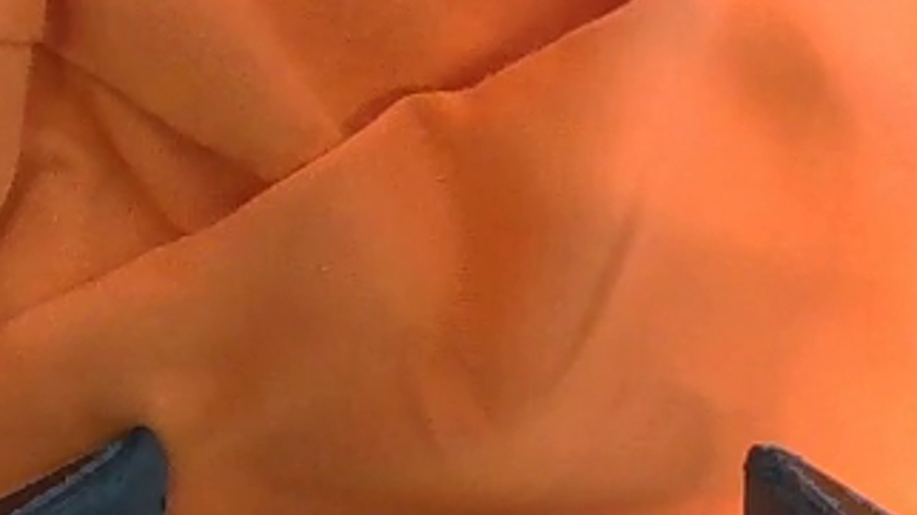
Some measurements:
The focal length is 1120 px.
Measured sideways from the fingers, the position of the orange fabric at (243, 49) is 22 millimeters left.
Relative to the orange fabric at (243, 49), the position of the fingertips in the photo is lower.
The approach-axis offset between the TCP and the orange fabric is 24 millimeters.
